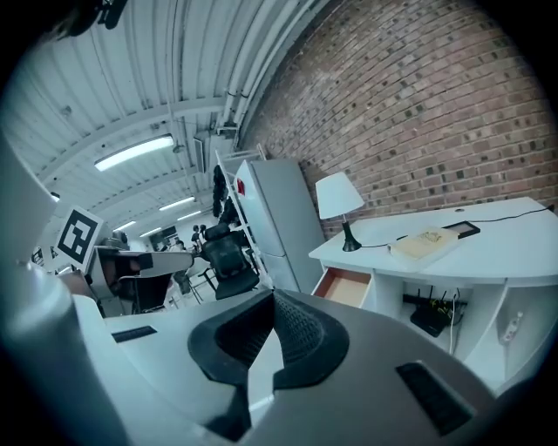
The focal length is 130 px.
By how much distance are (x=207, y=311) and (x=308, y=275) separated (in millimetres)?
1268

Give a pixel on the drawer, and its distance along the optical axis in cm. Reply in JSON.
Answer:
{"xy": [346, 287], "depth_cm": 67.7}

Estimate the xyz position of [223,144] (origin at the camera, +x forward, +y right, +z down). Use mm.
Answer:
(2124, -970, -1463)

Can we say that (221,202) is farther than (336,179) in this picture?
Yes

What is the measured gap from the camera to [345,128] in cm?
81.2

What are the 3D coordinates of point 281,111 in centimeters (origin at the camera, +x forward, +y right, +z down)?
(123.2, 5.4, -126.4)

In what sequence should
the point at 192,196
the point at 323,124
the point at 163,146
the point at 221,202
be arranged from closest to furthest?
1. the point at 323,124
2. the point at 163,146
3. the point at 221,202
4. the point at 192,196

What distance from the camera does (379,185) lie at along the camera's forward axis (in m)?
0.79

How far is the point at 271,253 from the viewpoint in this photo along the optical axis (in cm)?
123.8

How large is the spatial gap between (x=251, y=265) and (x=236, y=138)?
215.7 cm

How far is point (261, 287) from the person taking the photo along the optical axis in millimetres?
1931

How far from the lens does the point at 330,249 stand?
716mm

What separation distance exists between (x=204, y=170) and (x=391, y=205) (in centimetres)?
344.2

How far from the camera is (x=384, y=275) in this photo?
1.681 ft

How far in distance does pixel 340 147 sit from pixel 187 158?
310.9 centimetres

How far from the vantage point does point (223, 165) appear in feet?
4.71

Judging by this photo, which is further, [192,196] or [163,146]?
[192,196]

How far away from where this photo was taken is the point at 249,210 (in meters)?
1.31
